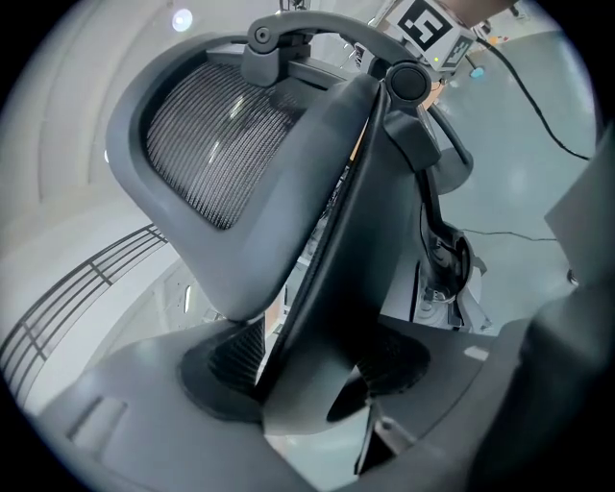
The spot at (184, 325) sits 375.4 cm from the camera.
